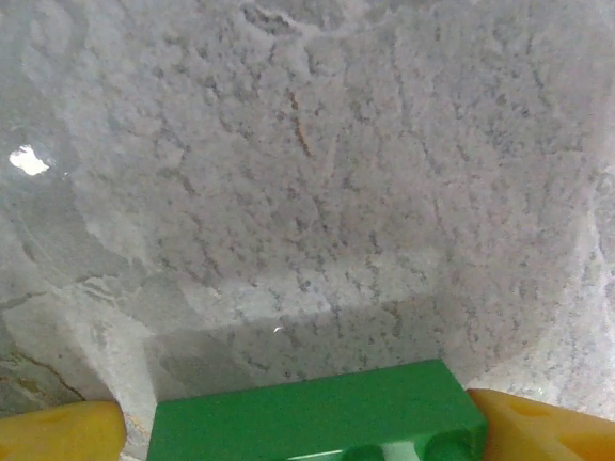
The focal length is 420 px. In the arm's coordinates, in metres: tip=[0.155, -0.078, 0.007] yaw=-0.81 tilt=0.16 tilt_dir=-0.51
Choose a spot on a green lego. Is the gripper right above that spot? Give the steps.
Green lego: at (388, 440)
Spot straight below the gripper: (284, 414)
Error right in the image ≈ 0.017 m
Error up in the image ≈ 0.009 m (measured in the arm's xy plane; from this camera angle, the point appears below the landing spot)
Image right, in the arm's axes = (cos(yaw), sin(yaw)) = (cos(-0.81), sin(-0.81)) = (0.689, -0.724)
Image up, in the arm's axes = (-sin(yaw), cos(yaw)) = (0.724, 0.689)
Move = error right * image right + error up * image up = 0.017 * (0.689, -0.724) + 0.009 * (0.724, 0.689) = (0.018, -0.006) m
Target = tip + move = (0.155, -0.078) + (0.018, -0.006) = (0.173, -0.084) m
Length of the move = sqrt(0.018^2 + (-0.006)^2) = 0.019 m
Lined up (within 0.02 m)? 0.019 < 0.02, so yes
